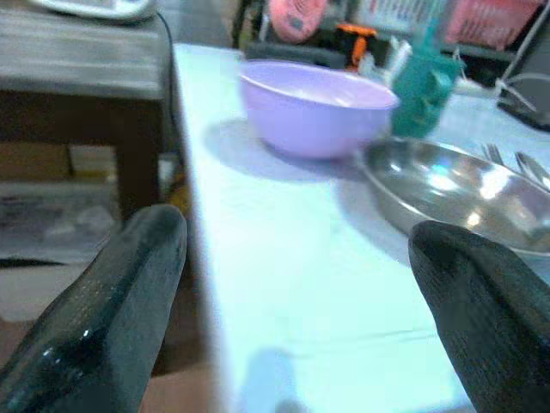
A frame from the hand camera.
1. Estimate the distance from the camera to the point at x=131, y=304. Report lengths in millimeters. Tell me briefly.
Roughly 65 mm.
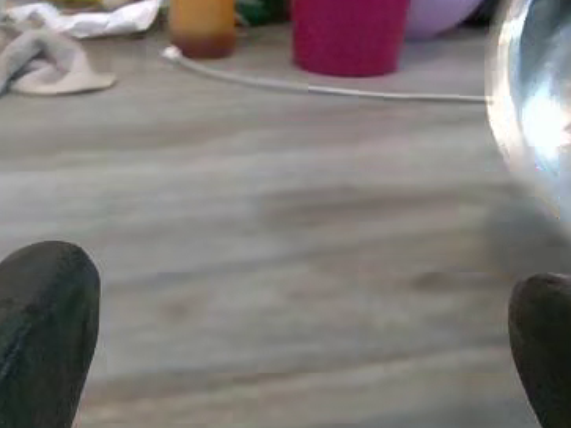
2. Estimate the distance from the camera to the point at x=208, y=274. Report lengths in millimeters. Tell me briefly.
Roughly 209 mm.
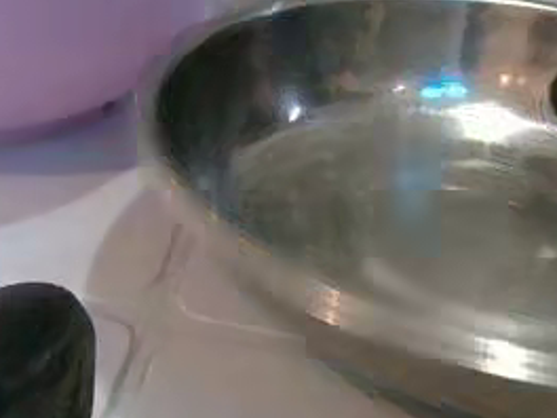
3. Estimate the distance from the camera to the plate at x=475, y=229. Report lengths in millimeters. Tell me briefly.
Roughly 196 mm.
